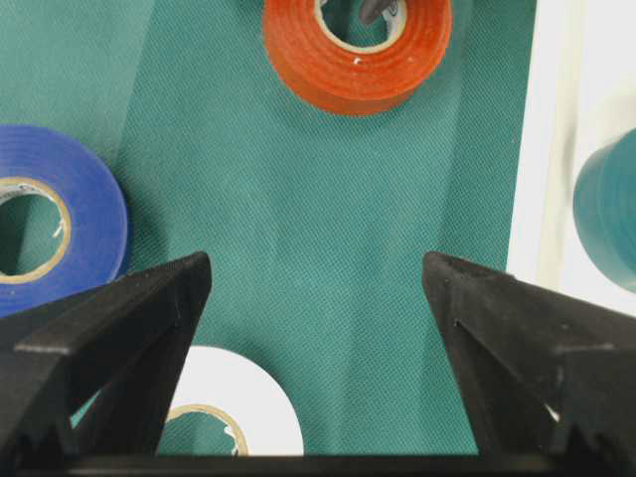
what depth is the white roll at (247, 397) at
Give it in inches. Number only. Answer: 9
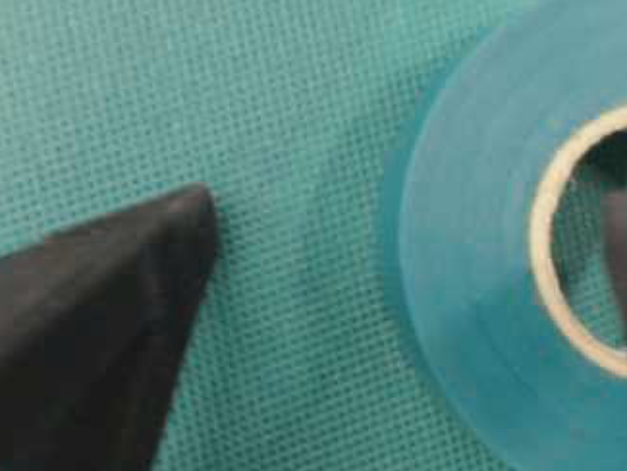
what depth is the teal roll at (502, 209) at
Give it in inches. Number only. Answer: 6
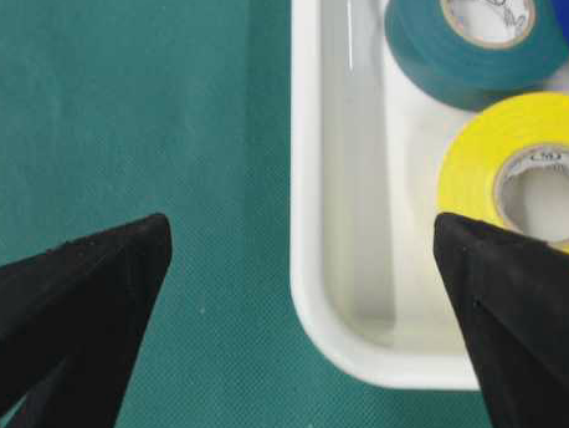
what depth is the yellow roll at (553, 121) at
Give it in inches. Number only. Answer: 11
